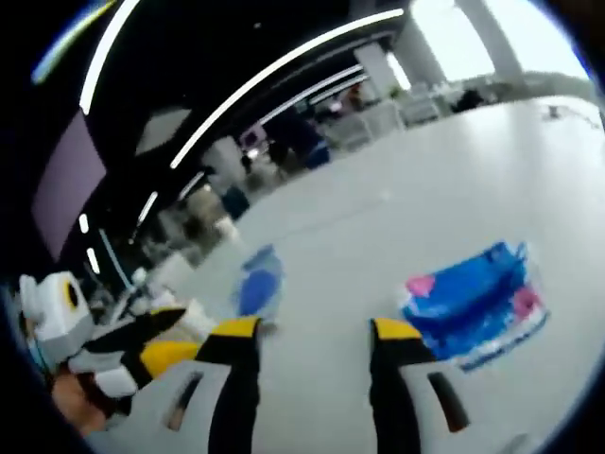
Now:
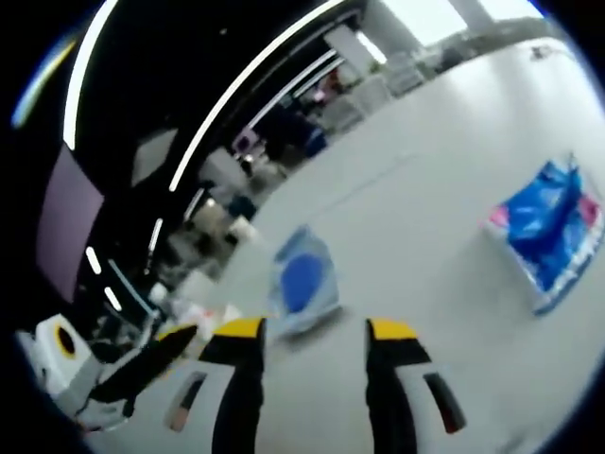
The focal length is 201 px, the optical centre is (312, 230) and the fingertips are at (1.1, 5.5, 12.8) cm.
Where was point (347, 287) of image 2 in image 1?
[288, 307]
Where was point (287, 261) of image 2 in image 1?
[250, 272]
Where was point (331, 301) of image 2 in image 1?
[269, 316]
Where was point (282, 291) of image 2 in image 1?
[240, 297]
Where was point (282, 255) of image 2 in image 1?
[247, 265]
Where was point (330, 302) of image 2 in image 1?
[268, 317]
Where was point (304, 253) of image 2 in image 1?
[264, 269]
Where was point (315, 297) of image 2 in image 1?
[260, 310]
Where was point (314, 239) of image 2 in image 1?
[275, 259]
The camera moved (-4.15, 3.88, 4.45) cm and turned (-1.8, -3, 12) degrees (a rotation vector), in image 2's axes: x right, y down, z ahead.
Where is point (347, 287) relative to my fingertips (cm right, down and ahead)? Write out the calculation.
Match in image 1: (288, 307)
Lens distortion: too large to triangulate
Depth ≈ 23.4 cm
Right of the camera ≈ 4.3 cm
Down from the camera ≈ 6.8 cm
Offset = (right, down, depth) - fingertips = (4.3, 6.8, 23.4) - (1.1, 5.5, 12.8) = (3.2, 1.3, 10.6) cm
Between the fingers? no
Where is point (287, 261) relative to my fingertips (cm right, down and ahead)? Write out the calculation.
Match in image 1: (250, 272)
Lens distortion: too large to triangulate
Depth ≈ 36.2 cm
Right of the camera = (x - centre x) × depth / focal length = (287 - 312) × 36.2 / 201 = -4.5 cm
Down from the camera = (y - centre y) × depth / focal length = (261 - 230) × 36.2 / 201 = 5.6 cm
Offset = (right, down, depth) - fingertips = (-4.5, 5.6, 36.2) - (1.1, 5.5, 12.8) = (-5.6, 0.1, 23.4) cm
Between the fingers? no
